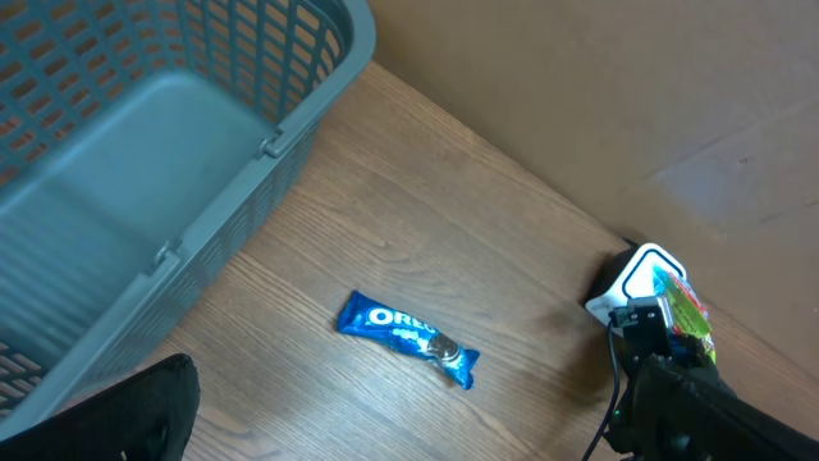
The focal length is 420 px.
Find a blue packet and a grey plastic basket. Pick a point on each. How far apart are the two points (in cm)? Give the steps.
Blue packet: at (371, 320), depth ≈ 51.6 cm
Grey plastic basket: at (169, 95), depth ≈ 54.8 cm
Offset across the image ≈ 39.9 cm
Depth offset = 54.8 − 51.6 = 3.2 cm
Straight-line distance = √(offset across the image² + depth offset²) = √(39.9² + 3.2²) = 40.0 cm
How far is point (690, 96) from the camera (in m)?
0.481
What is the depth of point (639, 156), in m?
0.580
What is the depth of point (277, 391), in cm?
49.0
